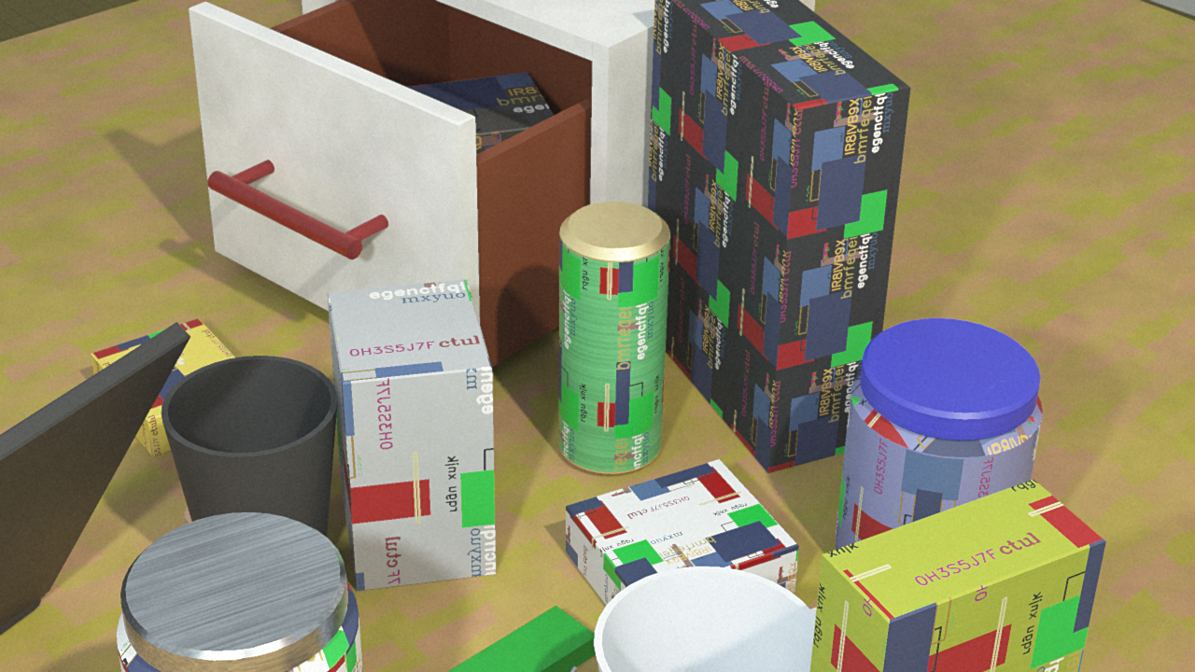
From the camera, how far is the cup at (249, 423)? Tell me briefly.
Roughly 911 millimeters.
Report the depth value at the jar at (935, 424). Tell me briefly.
The depth is 843 millimeters.
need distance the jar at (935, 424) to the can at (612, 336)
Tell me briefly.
About 171 millimeters apart.
